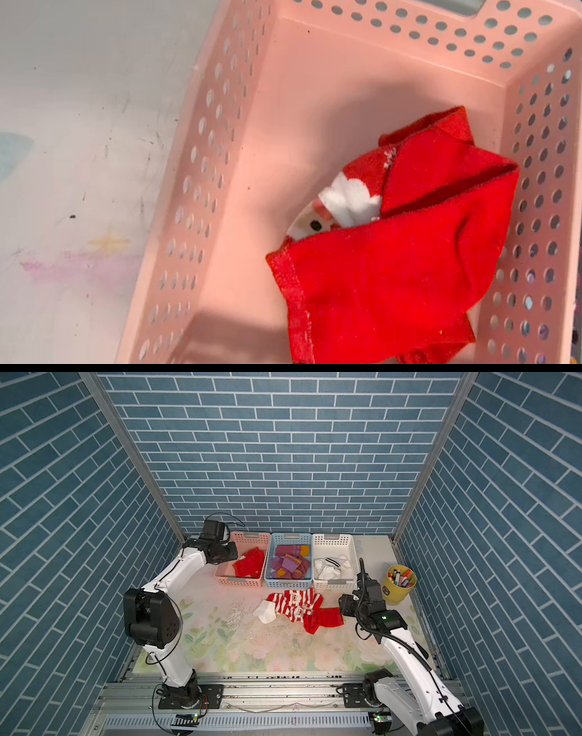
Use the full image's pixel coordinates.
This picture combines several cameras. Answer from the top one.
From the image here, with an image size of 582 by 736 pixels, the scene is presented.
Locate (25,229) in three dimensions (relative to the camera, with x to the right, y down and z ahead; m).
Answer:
(-0.159, 0.028, 0.273)

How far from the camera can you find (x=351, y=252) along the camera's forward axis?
0.210 meters

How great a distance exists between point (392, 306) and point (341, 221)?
5.5 centimetres

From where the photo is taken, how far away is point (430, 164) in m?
0.219

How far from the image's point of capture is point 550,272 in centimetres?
19.1

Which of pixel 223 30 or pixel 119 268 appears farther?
pixel 119 268

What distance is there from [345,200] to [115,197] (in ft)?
0.502

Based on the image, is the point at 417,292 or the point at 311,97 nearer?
the point at 417,292

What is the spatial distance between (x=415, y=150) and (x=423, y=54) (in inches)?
4.10

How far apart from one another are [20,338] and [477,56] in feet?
1.136

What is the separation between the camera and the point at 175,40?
0.983ft

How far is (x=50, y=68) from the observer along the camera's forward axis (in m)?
0.296

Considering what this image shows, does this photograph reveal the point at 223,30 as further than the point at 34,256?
No

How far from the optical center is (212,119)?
0.221m

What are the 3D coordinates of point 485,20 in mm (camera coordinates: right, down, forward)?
(131, -102, 238)

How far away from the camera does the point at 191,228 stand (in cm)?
21.9

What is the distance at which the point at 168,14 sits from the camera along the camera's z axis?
304 mm

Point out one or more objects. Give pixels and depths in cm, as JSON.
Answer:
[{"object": "pink basket", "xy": [241, 31], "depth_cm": 23.7}]
